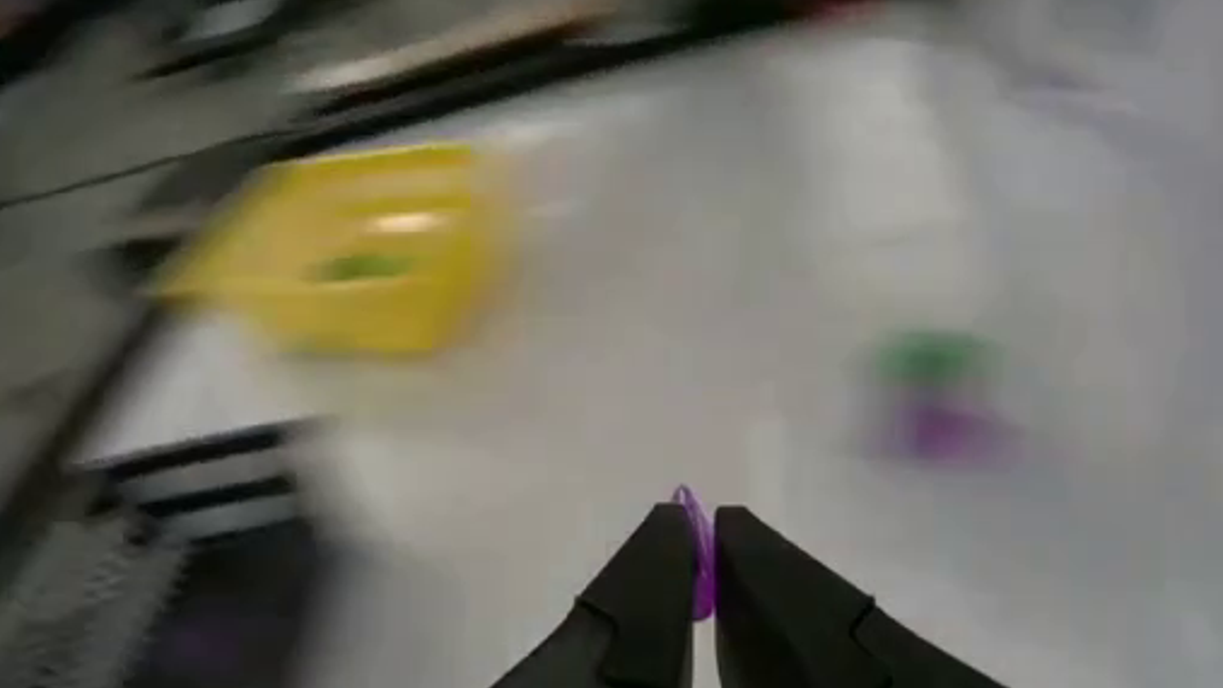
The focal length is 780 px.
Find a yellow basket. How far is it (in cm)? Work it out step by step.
Pixel: (387, 211)
Edge pixels: (194, 248), (502, 248)
Size in the image = 502 - 194 = 308 px
Real size ≈ 16.7 cm
Distance from the camera = focal length * real size / size in the image = 780 * 16.7 / 308 = 42.3 cm
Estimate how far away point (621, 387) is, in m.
0.331
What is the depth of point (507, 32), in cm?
61.6
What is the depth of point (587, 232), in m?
0.416
